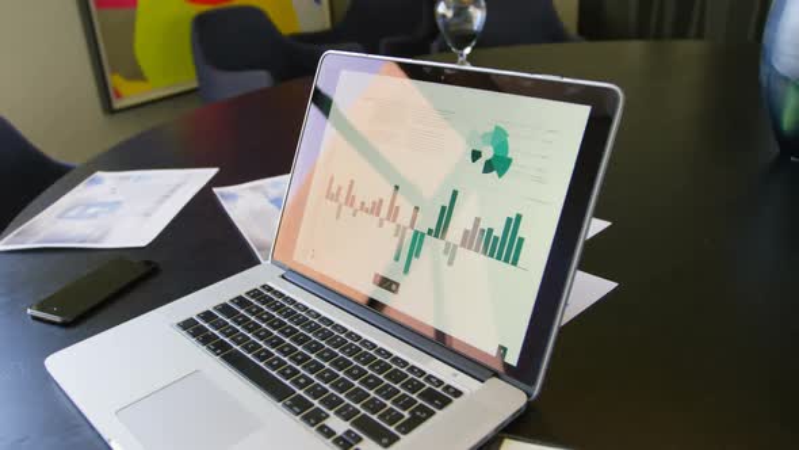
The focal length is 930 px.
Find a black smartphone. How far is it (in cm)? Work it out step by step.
Position in the image: (91, 290)
Edges: (33, 316), (152, 262)
Size in pixels = √((152 − 33)² + (316 − 262)²) = 131 px
Actual size ≈ 13.2 cm
Distance = focal length × actual size / size in pixels = 930 × 13.2 / 131 = 93.7 cm
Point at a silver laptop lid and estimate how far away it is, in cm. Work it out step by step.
Position in the image: (448, 199)
Edges: (299, 140), (578, 251)
Size in pixels = √((578 − 299)² + (251 − 140)²) = 300 px
Actual size ≈ 25.5 cm
Distance = focal length × actual size / size in pixels = 930 × 25.5 / 300 = 79.0 cm
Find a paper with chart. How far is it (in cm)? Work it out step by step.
Position in the image: (255, 210)
Edges: (252, 182), (262, 262)
Size in pixels = √((262 − 252)² + (262 − 182)²) = 81 px
Actual size ≈ 9.8 cm
Distance = focal length × actual size / size in pixels = 930 × 9.8 / 81 = 112.5 cm
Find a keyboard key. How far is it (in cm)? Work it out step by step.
Position in the image: (257, 376)
Edges: (225, 354), (289, 396)
Size in pixels = √((289 − 225)² + (396 − 354)²) = 77 px
Actual size ≈ 6.2 cm
Distance = focal length × actual size / size in pixels = 930 × 6.2 / 77 = 74.9 cm
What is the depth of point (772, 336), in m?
0.79
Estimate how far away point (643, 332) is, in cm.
80.7
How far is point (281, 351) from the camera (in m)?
0.78
